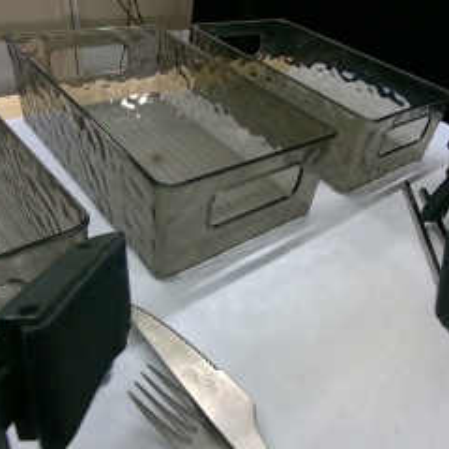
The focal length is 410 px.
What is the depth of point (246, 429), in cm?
19.3
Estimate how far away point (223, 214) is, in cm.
32.3
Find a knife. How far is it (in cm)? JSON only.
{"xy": [217, 395], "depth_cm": 20.1}
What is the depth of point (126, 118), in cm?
41.9
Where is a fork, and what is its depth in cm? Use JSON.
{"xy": [189, 431], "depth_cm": 19.4}
